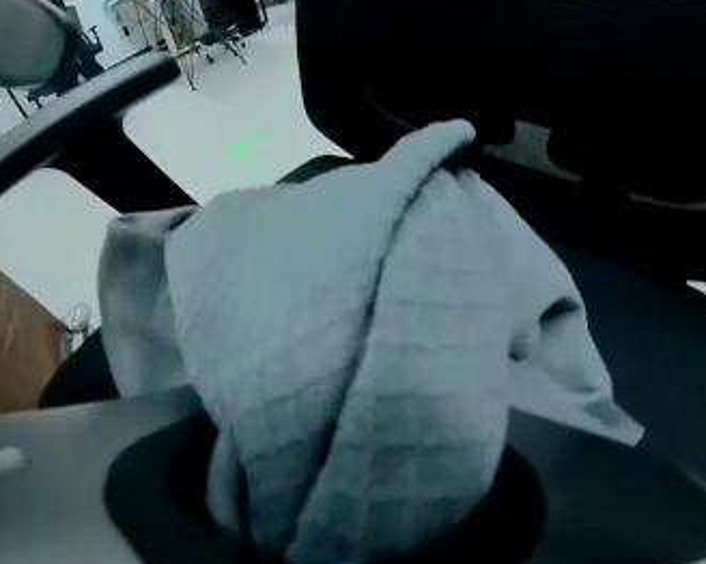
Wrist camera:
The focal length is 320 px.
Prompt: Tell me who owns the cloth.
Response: I can't tell who owns the cloth from the photo.

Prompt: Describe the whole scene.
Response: A crumpled grey cloth with a faint grid of creases fills the middle of the view, in front of a black office chair. Dark gripper parts show along the bottom edge. Behind them is a pale floor with a small green glow and some dark furniture in the distance.

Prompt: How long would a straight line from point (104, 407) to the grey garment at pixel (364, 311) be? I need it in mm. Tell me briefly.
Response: Just about 66mm.

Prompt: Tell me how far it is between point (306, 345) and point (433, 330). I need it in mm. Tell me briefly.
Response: Around 28mm.

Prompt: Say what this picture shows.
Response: It shows a bunched-up grey piece of fabric by a black office chair, seen from a gripper's camera.

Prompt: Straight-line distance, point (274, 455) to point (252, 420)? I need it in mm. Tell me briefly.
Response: They're about 10mm apart.

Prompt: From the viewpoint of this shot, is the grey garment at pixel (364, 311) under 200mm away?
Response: Yes.

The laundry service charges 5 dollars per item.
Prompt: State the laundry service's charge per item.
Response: 5 dollars

